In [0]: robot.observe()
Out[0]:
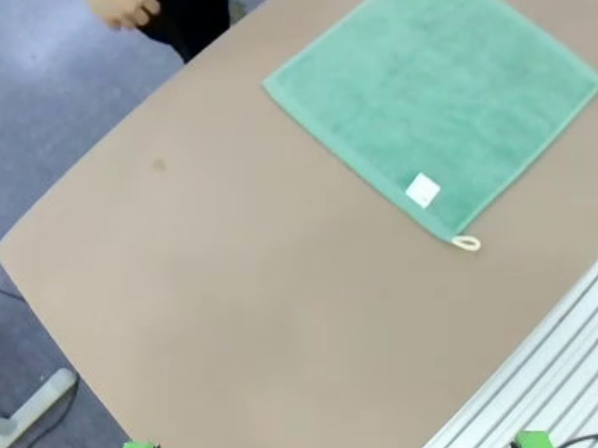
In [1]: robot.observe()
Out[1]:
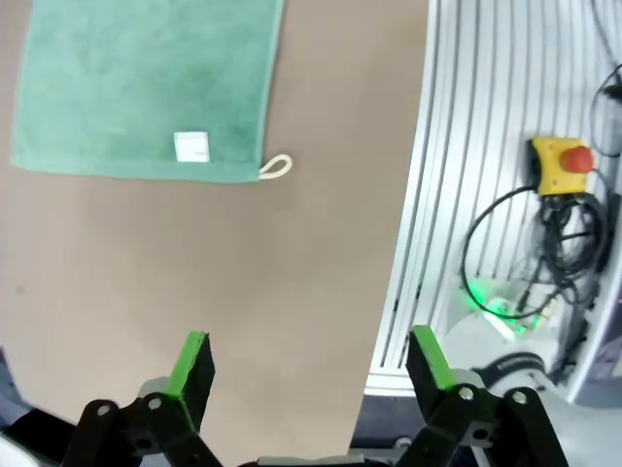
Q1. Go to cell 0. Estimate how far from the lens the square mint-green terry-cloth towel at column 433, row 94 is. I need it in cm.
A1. ~80.3 cm

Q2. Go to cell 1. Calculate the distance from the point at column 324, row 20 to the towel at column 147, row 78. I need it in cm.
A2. ~18.8 cm

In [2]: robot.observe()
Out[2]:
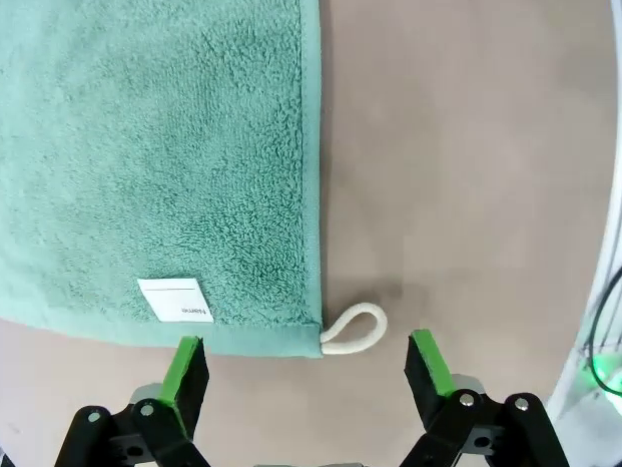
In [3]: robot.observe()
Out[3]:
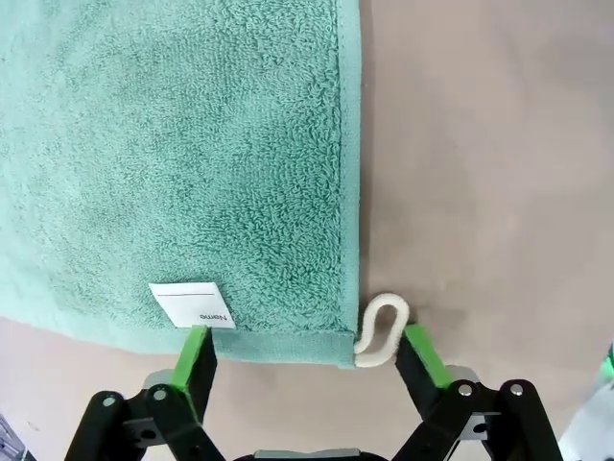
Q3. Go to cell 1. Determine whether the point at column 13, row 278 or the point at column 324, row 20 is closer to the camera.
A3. the point at column 324, row 20

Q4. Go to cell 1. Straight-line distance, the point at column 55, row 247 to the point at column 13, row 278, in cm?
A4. ~12.2 cm

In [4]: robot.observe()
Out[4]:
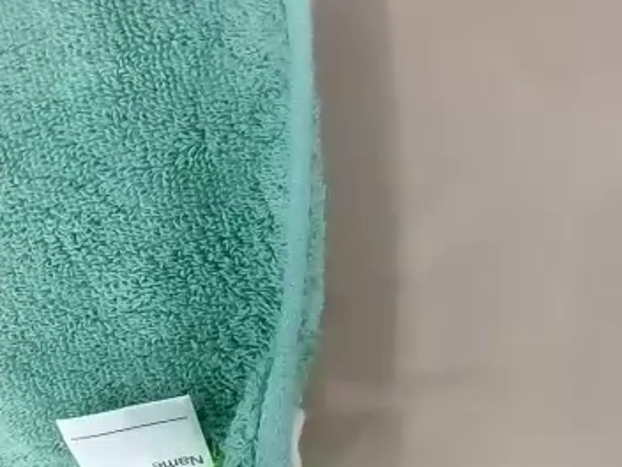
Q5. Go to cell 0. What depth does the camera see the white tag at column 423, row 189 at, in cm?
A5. ~75.5 cm

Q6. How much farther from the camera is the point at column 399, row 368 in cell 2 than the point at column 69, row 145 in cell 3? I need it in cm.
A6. 4.0 cm

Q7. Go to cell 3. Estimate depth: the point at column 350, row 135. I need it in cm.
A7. ~11.5 cm

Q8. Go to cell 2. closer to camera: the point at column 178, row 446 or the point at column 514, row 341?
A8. the point at column 178, row 446

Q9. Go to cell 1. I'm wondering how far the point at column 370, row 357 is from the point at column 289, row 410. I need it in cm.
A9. ~12.7 cm

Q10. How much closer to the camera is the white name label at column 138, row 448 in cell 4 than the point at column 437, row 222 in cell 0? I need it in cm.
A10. 59.9 cm

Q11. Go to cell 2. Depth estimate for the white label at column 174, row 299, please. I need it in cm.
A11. ~17.3 cm

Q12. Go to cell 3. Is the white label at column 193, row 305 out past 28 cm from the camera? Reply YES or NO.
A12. NO

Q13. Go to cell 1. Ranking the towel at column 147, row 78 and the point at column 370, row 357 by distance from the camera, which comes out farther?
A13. the point at column 370, row 357

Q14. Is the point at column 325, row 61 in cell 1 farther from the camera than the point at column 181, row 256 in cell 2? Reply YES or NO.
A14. YES

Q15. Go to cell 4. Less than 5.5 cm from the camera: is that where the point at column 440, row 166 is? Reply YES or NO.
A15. NO

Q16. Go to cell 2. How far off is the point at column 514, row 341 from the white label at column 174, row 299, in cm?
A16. ~17.6 cm

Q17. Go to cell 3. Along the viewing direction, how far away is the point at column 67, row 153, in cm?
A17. ~13.4 cm

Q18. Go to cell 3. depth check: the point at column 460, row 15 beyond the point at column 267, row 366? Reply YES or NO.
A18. NO

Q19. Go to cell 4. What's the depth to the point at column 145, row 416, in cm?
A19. ~13.7 cm

